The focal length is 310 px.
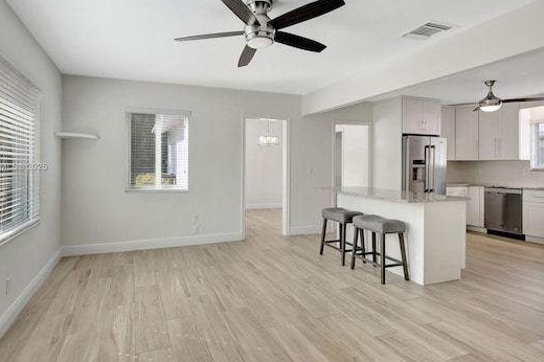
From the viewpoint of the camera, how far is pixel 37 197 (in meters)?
3.14

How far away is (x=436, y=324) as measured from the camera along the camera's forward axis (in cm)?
272

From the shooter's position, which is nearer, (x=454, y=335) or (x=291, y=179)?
(x=454, y=335)

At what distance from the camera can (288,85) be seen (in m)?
4.97

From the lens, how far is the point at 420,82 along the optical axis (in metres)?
3.48

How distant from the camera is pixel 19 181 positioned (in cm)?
272

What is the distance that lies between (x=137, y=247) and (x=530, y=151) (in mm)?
7046

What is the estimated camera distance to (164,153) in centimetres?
481

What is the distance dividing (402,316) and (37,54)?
4.28 meters

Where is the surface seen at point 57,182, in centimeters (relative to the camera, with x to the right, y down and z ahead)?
(-282, 2, 392)

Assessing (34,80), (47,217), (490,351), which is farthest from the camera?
(47,217)

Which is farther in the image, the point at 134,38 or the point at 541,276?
the point at 541,276

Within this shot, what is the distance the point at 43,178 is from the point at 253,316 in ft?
8.98

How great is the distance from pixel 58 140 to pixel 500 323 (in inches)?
202

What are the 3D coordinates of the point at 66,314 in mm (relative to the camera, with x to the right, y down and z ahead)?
(-1776, 1147, 2631)

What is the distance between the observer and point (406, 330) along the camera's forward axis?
261 centimetres

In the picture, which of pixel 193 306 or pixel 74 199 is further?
pixel 74 199

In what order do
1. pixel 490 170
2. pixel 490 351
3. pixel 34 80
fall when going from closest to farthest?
pixel 490 351, pixel 34 80, pixel 490 170

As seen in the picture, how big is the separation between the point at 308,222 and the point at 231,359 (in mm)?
3950

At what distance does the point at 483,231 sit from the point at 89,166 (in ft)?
23.4

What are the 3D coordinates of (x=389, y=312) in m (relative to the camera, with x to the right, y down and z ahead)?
(1.02, 1.15, 2.91)

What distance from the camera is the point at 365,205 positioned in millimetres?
4494

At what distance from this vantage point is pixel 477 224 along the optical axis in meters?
6.46
